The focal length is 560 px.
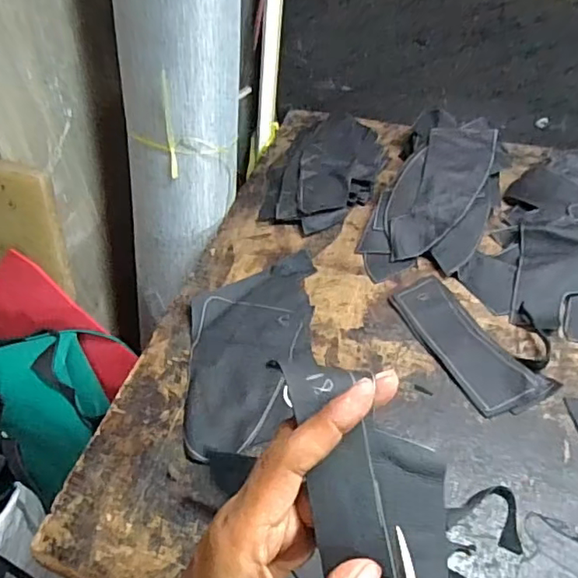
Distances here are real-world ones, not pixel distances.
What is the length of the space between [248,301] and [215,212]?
0.132 meters

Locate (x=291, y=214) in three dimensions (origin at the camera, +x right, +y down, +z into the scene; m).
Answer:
(0.001, -0.080, 0.617)

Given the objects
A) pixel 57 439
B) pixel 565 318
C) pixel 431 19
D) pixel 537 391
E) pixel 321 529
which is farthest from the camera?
pixel 431 19

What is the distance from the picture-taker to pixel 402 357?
509 mm

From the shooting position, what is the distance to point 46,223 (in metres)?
0.559

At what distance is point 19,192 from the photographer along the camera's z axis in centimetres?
54.8

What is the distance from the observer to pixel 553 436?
0.458 metres

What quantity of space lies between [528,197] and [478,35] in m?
0.222

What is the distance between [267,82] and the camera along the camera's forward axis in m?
0.685

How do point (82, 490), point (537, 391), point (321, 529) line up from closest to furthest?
point (321, 529) < point (82, 490) < point (537, 391)

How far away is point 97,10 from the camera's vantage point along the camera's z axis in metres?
0.649

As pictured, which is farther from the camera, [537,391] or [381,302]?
[381,302]

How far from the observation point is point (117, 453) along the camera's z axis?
44.3cm

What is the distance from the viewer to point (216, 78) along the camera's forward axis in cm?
55.2

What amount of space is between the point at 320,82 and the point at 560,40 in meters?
0.293

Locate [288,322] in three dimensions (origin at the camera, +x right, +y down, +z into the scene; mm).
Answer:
(-1, 33, 534)

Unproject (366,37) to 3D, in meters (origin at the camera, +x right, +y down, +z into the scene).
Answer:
(0.097, -0.321, 0.756)

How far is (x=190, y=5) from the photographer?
0.510 metres

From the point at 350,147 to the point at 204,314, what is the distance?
275 millimetres

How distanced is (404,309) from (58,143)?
422mm

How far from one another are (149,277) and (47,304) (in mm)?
129

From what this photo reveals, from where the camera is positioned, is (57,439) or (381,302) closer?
(381,302)

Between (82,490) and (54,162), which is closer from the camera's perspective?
(82,490)
